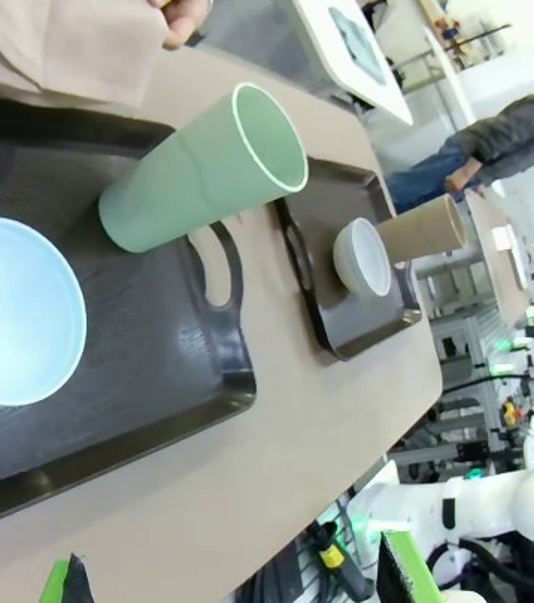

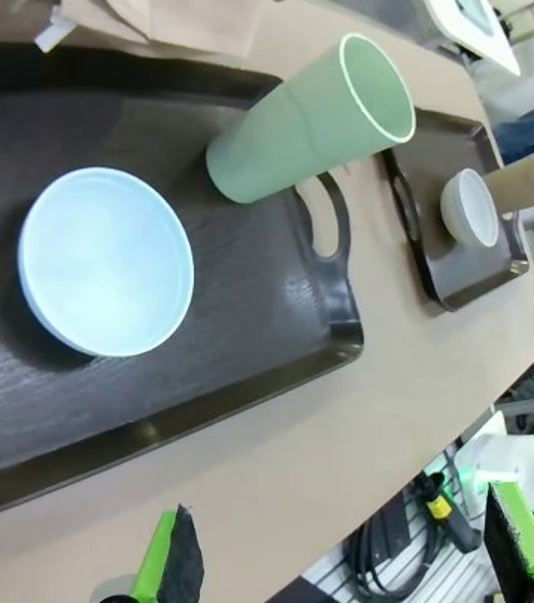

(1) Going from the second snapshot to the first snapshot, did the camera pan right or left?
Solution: Right.
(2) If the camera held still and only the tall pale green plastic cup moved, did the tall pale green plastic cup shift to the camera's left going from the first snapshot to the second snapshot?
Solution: No.
